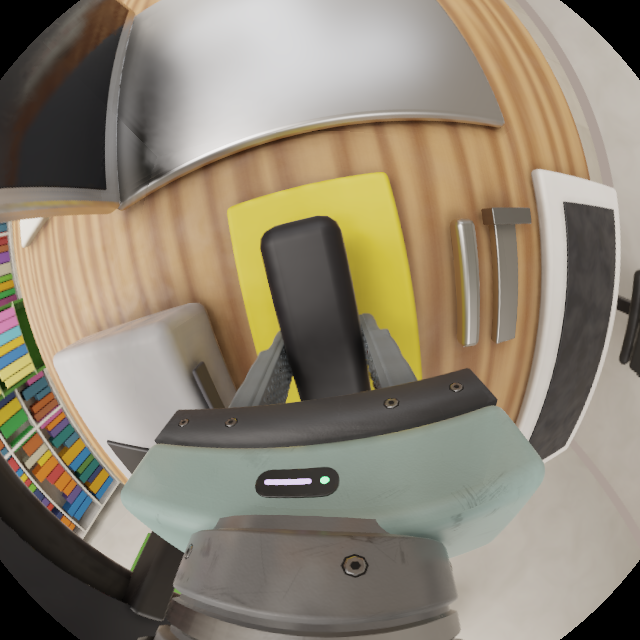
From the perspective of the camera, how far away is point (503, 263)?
0.677 ft

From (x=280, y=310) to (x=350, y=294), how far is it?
41 mm

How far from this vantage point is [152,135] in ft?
0.557

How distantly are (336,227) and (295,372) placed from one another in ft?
0.297

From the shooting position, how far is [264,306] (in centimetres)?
21.9

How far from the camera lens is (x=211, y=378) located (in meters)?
0.227

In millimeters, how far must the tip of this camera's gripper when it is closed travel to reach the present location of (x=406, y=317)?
79

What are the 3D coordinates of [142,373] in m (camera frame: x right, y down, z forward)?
(-0.169, 0.051, 0.183)

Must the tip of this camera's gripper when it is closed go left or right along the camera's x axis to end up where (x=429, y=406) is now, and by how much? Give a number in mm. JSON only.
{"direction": "right", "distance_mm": 25}

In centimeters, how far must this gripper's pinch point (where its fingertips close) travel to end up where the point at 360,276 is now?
6.3

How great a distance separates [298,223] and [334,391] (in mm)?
103

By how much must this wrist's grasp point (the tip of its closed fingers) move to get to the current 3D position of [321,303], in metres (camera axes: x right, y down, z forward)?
(-0.005, -0.021, -0.052)

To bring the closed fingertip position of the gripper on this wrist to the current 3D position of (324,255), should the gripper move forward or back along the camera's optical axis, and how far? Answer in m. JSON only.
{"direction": "back", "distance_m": 0.058}

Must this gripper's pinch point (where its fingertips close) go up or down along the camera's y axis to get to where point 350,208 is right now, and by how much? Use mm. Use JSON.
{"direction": "up", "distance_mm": 111}

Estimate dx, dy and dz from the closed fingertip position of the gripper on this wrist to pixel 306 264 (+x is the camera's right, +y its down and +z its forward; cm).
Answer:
(-1.3, -4.2, -5.7)

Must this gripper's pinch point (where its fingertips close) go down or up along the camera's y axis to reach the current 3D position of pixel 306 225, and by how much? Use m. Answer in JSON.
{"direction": "up", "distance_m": 0.063}

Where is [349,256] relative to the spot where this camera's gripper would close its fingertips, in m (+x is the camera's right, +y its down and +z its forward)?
(0.020, -0.067, 0.020)

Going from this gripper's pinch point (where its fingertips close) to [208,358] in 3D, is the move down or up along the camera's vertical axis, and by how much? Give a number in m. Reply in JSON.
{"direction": "down", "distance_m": 0.028}

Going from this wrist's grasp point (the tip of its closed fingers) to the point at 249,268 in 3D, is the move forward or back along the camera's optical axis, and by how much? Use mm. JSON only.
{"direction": "forward", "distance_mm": 28}

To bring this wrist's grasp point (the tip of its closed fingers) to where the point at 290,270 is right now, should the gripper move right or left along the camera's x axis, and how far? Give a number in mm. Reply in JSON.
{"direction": "left", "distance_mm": 22}
